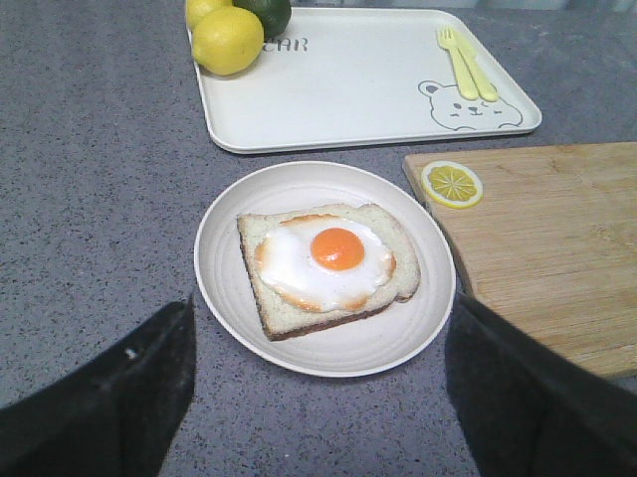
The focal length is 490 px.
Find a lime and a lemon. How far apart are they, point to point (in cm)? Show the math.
Lime: at (275, 22), depth ≈ 56.9 cm
Lemon: at (452, 184), depth ≈ 46.2 cm
Difference across the image ≈ 26.3 cm
Depth difference = 56.9 - 46.2 = 10.7 cm
Straight-line distance = sqrt(difference across the image^2 + depth difference^2) = sqrt(26.3^2 + 10.7^2) = 28.4 cm
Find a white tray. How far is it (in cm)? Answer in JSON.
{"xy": [341, 81], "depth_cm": 57.7}
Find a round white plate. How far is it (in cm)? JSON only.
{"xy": [372, 345], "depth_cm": 35.1}
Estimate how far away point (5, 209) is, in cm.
38.4
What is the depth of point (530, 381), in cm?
7.9
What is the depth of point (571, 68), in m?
0.680
